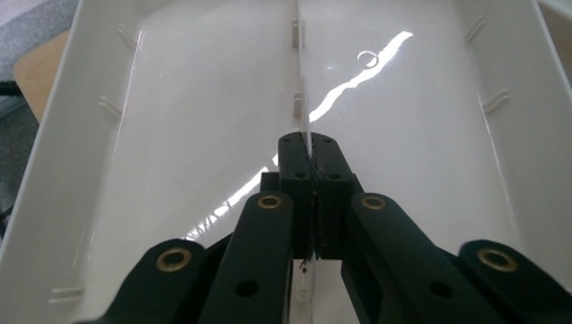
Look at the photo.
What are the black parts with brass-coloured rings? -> They are the fingers of the gripper that the camera is mounted on.
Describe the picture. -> A black gripper reaches down into a shiny white plastic container with a thin divider along its middle, with grey flooring and something tan visible at the upper left.
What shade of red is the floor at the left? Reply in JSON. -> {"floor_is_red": false, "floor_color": "grey"}
Determine the distance from the white tray at column 167, row 135 to the spot at pixel column 453, row 238. Give it in cm. -> Approx. 18.2 cm
